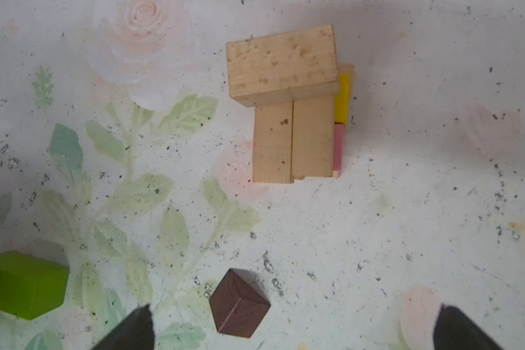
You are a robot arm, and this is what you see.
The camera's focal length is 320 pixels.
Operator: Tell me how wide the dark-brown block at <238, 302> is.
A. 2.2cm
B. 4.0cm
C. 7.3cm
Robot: B.
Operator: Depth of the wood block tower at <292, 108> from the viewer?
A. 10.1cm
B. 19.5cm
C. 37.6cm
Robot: B.
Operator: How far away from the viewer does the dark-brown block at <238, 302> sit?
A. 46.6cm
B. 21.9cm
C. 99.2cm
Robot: B.
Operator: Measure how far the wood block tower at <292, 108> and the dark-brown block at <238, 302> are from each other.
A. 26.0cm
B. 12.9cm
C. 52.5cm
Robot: B.
